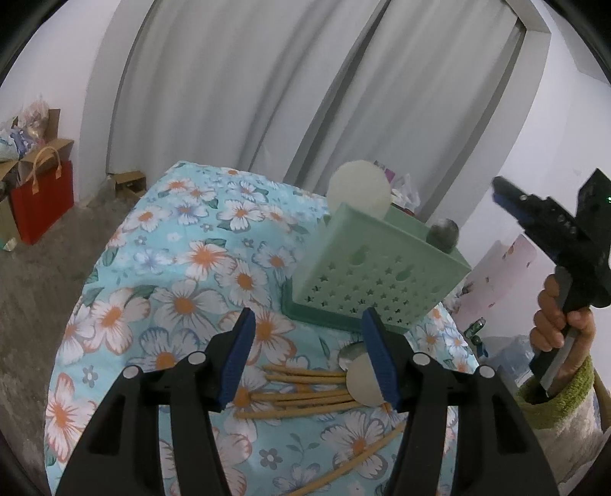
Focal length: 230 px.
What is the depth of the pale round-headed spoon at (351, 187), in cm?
23.4
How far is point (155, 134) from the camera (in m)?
0.950
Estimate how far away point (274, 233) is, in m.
0.333
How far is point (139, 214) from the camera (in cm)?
26.1
